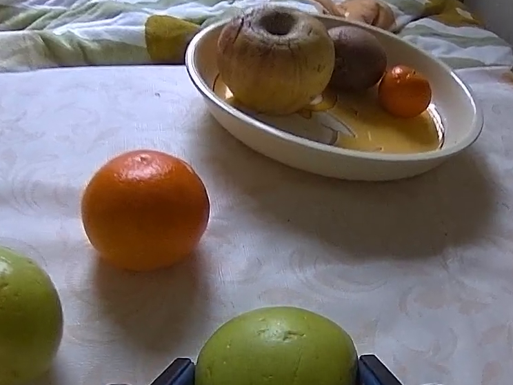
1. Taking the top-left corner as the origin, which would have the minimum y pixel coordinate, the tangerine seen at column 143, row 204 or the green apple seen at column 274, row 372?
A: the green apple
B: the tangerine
B: the tangerine
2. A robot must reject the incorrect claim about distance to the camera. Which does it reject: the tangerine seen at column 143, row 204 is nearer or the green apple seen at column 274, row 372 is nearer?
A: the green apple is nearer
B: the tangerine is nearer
B: the tangerine is nearer
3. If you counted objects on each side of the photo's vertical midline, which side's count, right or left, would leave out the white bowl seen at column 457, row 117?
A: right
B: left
B: left
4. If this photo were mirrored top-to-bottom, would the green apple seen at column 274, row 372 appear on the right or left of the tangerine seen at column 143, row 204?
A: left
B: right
B: right
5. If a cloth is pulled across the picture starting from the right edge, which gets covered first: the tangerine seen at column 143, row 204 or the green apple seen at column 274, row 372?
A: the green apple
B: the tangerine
A: the green apple
